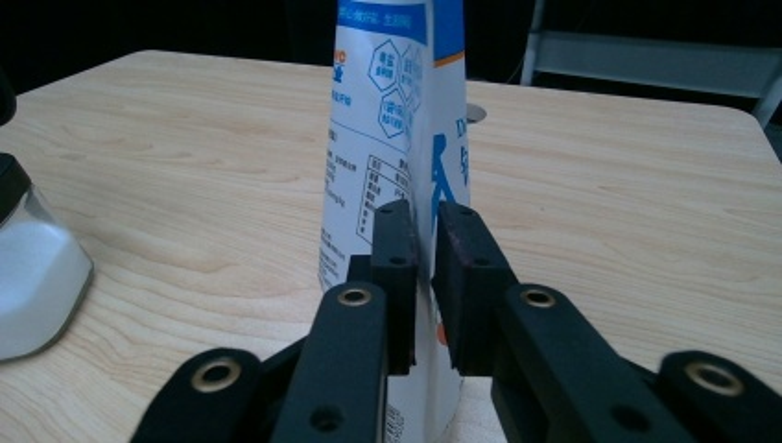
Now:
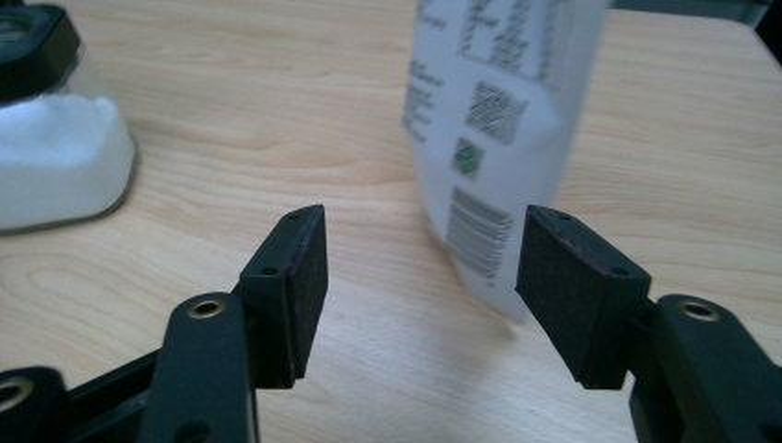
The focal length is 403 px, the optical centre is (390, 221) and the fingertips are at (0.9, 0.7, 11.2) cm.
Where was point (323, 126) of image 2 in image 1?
[278, 244]
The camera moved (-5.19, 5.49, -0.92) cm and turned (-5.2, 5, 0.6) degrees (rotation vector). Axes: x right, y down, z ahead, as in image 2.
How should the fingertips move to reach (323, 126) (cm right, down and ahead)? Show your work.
Same point in image 1: (278, 244)
Lens distortion: small
With the camera's turn undone = (278, 244) rotated by (5.2, -5, -0.6) degrees = (239, 209)
Parallax in x = 239 - 323 = -84 px
Pixels from centre = 239 - 390 = -151 px
Depth = (focal length * move right - pixels from centre * move ahead) / parallax = (403 * (-5.19) - (-151) * (-0.92)) / (-84) = (-2091.57 - 138.92) / (-84) = -2230.49 / (-84) = 26.6 cm
Right of the camera = (x - centre x) * depth / focal length = (323 - 390) * 26.6 / 403 = -4.4 cm
Down from the camera = (y - centre y) * depth / focal length = (126 - 221) * 26.6 / 403 = -6.3 cm
Offset = (right, down, depth) - fingertips = (-4.4, -6.3, 26.6) - (0.9, 0.7, 11.2) = (-5.3, -7.0, 15.4) cm
If I closed now, would that point be between the fingertips? no
